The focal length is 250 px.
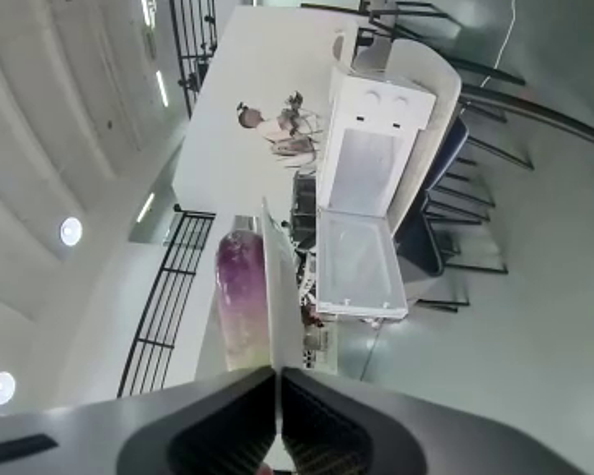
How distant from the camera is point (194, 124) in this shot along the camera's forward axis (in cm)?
371.3

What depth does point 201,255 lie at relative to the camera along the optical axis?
479.9 centimetres

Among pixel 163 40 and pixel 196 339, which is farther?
pixel 163 40

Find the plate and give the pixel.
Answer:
[282,314]

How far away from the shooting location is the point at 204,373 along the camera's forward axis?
146.35 inches

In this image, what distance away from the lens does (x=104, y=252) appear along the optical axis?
4611 mm

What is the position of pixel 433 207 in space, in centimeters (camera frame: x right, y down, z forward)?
(75.4, -17.0, 128.3)

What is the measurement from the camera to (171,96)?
6.40m

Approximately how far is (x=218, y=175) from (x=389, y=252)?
171.06 inches

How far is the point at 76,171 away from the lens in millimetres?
4400

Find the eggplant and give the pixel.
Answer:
[241, 303]

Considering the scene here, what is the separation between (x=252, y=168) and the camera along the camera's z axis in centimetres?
437.5

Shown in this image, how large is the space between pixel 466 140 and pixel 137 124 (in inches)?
297.52

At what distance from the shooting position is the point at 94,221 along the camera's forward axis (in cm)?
496.0

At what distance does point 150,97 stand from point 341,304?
26.108 ft

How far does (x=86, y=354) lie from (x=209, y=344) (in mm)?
2447

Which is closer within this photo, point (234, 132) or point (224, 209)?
point (234, 132)

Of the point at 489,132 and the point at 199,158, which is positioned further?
the point at 199,158

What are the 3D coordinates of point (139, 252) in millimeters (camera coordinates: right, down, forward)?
(-3377, 284, 4757)
